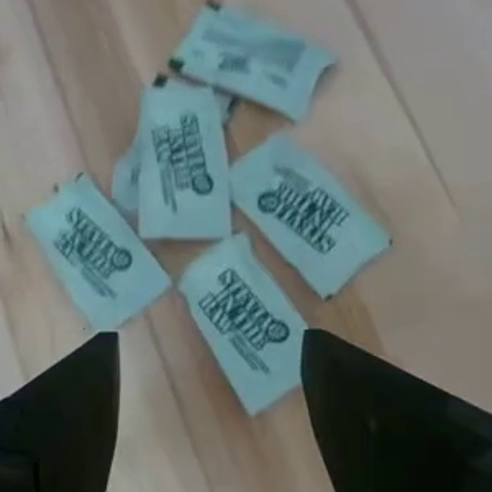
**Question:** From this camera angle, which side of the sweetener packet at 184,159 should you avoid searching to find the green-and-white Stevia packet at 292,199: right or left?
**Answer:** left

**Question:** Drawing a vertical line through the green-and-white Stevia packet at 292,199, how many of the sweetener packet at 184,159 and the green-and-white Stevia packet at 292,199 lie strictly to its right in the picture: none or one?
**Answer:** none

